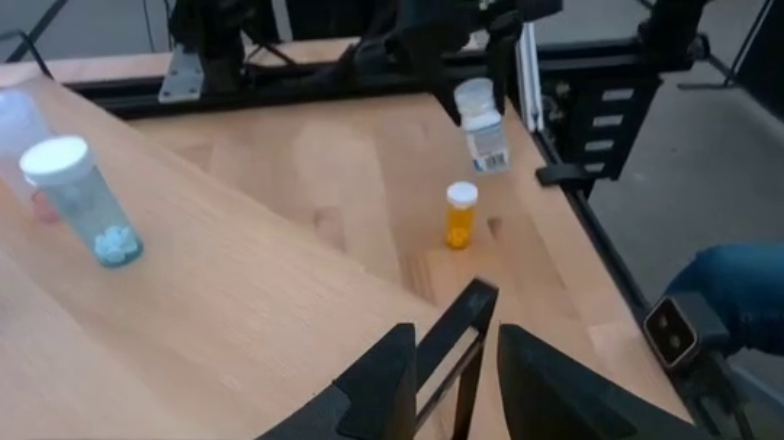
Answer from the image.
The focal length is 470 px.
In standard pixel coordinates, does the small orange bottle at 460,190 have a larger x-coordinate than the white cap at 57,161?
Yes.

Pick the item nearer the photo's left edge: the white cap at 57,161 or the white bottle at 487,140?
The white cap.

